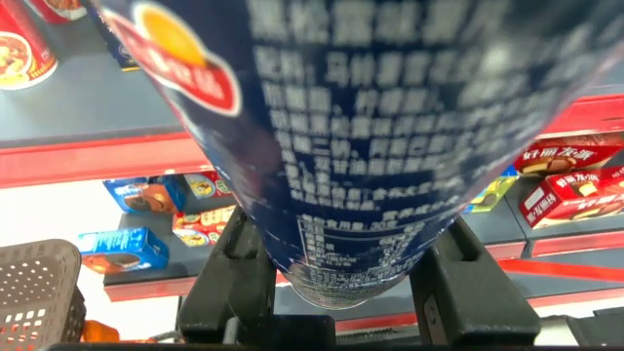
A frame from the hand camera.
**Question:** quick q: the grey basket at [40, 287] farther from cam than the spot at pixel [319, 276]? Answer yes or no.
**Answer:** yes

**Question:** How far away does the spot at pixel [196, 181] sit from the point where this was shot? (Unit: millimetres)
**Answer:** 639 millimetres

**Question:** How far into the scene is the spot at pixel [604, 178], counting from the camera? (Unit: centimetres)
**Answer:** 59.7 centimetres

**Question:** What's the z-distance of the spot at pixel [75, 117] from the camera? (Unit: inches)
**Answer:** 12.2 inches

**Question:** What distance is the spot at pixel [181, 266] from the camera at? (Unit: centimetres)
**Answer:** 63.6 centimetres

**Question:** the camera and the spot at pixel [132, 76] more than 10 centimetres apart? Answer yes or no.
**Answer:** yes

